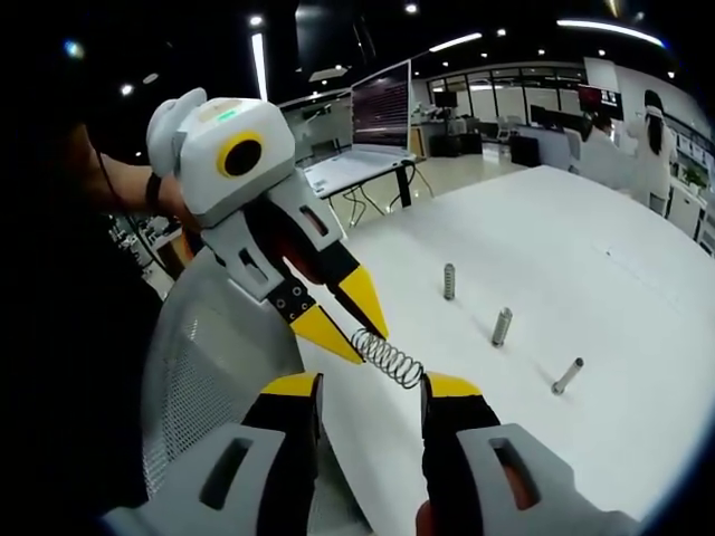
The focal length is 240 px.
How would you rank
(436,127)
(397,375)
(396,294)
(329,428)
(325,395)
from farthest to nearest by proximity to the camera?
1. (436,127)
2. (396,294)
3. (325,395)
4. (329,428)
5. (397,375)

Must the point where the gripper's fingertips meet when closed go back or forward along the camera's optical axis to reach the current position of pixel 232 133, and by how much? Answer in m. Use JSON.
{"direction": "back", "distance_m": 0.040}

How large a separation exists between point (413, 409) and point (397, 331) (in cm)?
11.4

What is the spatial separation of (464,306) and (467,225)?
0.252 metres

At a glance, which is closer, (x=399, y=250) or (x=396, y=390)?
(x=396, y=390)

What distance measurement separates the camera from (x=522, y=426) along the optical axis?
162 millimetres

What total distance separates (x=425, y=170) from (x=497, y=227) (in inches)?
143.74

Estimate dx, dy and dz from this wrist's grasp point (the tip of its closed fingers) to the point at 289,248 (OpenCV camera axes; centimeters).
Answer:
(-6.0, -8.0, 4.2)

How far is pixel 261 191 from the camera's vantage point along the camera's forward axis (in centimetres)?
13.8

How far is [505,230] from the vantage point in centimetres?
44.2

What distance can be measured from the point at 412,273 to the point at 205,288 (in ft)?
1.097

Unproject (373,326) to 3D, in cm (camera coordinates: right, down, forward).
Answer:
(0.4, 3.3, 14.3)

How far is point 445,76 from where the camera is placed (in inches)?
162.47

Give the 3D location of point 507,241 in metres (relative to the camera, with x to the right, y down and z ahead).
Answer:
(0.280, -0.062, 0.408)

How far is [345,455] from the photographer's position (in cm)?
18.8

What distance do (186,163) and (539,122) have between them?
5473 mm

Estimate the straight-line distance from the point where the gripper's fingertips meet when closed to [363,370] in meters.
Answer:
0.157

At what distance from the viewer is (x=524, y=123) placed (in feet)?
12.072

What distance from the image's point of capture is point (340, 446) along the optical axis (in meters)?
0.198

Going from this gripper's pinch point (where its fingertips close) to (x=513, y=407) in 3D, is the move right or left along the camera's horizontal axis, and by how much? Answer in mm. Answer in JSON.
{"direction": "right", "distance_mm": 149}

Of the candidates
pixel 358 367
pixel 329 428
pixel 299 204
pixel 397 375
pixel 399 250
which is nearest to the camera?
pixel 397 375

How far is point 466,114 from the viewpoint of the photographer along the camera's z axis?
4.307m

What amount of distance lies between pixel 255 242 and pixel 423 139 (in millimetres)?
5196

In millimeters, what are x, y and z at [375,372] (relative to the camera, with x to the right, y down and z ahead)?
(11, 119, 265)

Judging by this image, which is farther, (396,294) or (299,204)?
(396,294)

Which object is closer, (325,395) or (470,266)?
(325,395)

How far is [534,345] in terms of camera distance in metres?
0.229
